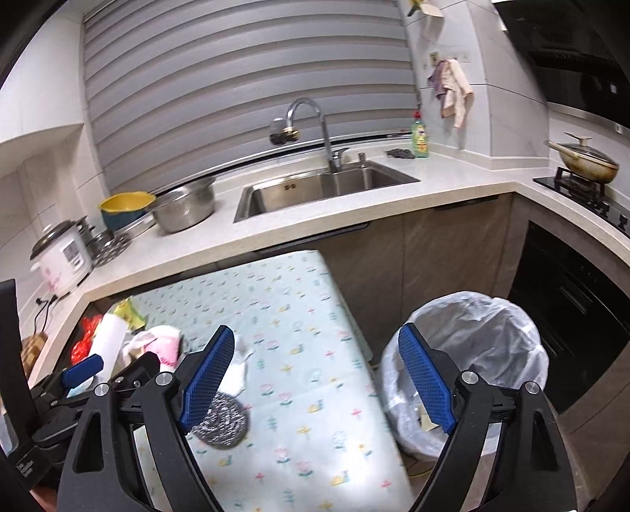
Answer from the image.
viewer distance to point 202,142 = 923 millimeters
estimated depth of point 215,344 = 98 millimeters
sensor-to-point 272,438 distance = 230 millimeters
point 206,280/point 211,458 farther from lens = point 206,280
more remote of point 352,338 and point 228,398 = point 352,338
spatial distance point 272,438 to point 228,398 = 73 millimeters
